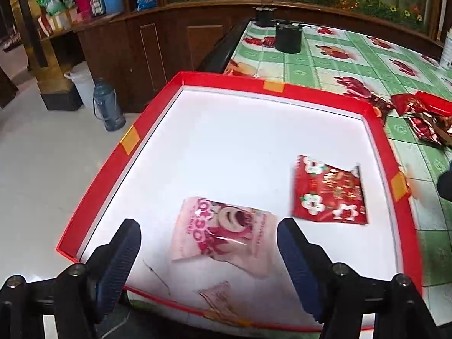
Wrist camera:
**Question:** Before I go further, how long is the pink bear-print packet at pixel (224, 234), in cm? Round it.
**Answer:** 7 cm

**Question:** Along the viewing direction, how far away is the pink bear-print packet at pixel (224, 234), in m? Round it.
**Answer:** 0.14 m

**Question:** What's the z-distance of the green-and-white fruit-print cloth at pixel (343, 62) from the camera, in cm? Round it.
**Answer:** 41 cm

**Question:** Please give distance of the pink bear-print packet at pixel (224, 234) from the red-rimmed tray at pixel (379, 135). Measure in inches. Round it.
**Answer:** 8 in

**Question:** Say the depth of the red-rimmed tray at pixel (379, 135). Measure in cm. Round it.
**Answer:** 22 cm

